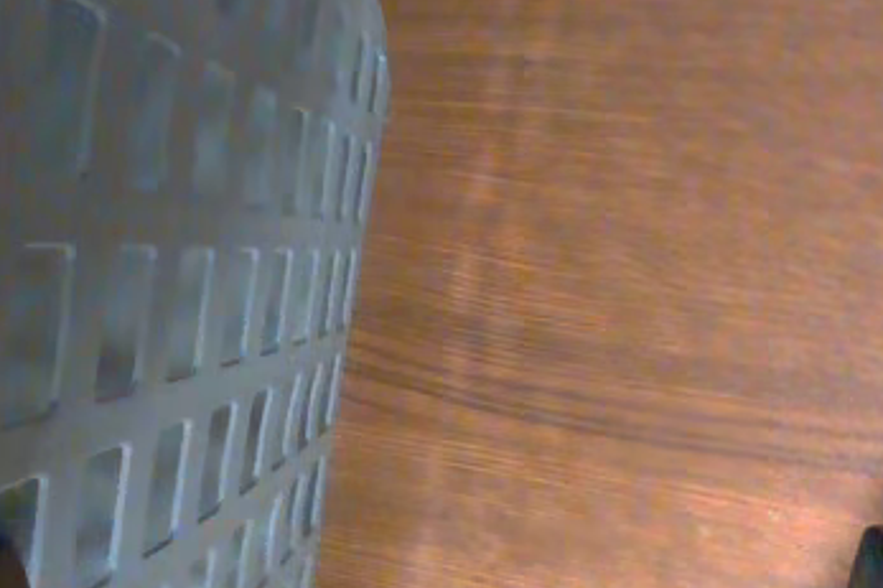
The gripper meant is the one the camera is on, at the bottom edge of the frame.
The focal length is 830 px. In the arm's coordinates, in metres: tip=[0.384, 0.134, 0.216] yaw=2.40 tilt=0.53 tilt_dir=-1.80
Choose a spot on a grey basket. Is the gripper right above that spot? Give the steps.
Grey basket: pixel (39, 179)
Where the gripper would land: (609, 381)
Error right in the picture ≈ -0.067 m
Error up in the picture ≈ 0.049 m
Picture right, in the arm's axes = (cos(yaw), sin(yaw)) = (cos(2.40), sin(2.40)) = (-0.737, 0.675)
Picture up, in the arm's axes = (-sin(yaw), cos(yaw)) = (-0.675, -0.737)
Move = error right · picture right + error up · picture up = -0.067 · (-0.737, 0.675) + 0.049 · (-0.675, -0.737) = (0.016, -0.081) m
Target = tip + move = (0.384, 0.134) + (0.016, -0.081) = (0.400, 0.053) m
Length of the move = √(0.016² + (-0.081)²) = 0.083 m
Lined up (within 0.02 m)? 0.083 ≥ 0.02, so no
